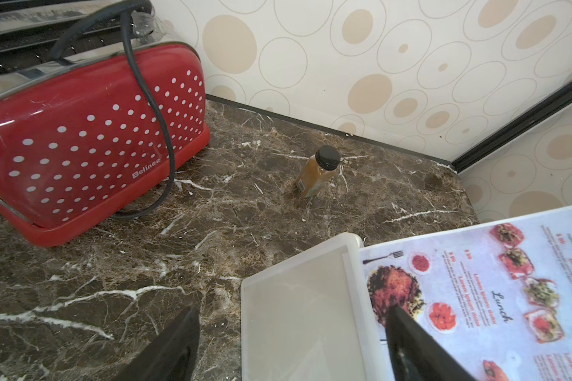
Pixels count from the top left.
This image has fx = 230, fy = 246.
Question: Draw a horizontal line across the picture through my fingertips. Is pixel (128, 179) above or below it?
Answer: Pixel (128, 179) appears above the fingertips in the picture.

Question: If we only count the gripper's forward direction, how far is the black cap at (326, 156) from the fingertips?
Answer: About 0.309 meters along the axis.

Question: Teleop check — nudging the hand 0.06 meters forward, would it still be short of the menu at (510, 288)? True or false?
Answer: false

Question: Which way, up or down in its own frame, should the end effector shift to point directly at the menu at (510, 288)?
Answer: To aim directly at the menu at (510, 288), the end effector must shift, in its own frame, down.

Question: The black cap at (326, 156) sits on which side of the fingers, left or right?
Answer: Right.

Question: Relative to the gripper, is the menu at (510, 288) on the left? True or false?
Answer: false

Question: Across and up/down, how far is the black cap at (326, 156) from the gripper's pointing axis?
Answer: It's 0.060 meters to the right and 0.039 meters down in the gripper's frame.

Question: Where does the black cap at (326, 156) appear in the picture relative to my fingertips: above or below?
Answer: The black cap at (326, 156) appears above the fingertips in the picture.

